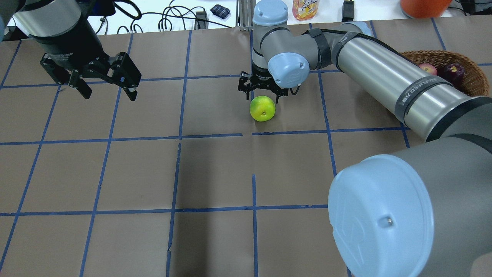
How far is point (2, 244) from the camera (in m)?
0.779
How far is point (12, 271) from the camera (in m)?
0.746
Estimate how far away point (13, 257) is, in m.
0.769
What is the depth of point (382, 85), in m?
0.421
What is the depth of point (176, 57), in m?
1.038
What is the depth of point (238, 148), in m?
0.868
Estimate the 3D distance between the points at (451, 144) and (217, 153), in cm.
67.4
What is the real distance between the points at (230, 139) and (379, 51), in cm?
53.1
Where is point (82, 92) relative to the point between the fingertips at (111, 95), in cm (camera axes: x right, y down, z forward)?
-4.4, -0.3, -1.9
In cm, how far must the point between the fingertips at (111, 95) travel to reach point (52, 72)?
9.9
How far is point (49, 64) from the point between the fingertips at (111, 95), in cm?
10.9
